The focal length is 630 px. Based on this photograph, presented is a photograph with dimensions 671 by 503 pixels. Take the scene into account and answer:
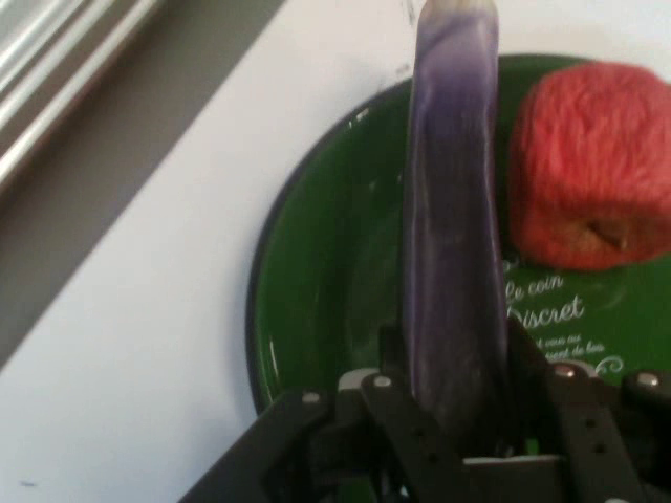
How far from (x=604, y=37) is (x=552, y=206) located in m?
0.133

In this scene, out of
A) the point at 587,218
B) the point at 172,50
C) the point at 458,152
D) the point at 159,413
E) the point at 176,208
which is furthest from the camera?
the point at 172,50

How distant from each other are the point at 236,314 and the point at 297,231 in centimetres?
4.8

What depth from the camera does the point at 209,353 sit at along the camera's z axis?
272 mm

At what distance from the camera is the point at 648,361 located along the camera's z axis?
0.255 m

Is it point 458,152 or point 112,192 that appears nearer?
point 458,152

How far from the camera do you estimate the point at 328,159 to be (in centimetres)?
27.0

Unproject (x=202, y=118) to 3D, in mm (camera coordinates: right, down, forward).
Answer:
(-66, -66, 316)

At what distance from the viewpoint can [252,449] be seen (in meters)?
0.114

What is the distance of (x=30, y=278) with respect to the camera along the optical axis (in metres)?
0.292

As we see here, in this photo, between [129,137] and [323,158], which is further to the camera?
[129,137]

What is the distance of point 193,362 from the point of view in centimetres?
27.1

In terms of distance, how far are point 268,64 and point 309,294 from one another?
132mm

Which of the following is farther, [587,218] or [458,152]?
[587,218]

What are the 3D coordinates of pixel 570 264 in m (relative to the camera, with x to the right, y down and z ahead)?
(0.096, 0.006, 0.262)

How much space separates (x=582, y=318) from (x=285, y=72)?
7.21 inches

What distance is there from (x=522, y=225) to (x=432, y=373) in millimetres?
100

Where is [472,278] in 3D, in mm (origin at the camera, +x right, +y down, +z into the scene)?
(37, 8, 174)

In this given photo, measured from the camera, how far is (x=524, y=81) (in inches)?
10.91

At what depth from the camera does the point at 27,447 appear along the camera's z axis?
264 millimetres

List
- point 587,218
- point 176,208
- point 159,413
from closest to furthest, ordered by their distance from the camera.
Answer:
point 587,218 → point 159,413 → point 176,208

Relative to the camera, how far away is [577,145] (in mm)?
226

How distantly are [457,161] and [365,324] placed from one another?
103mm
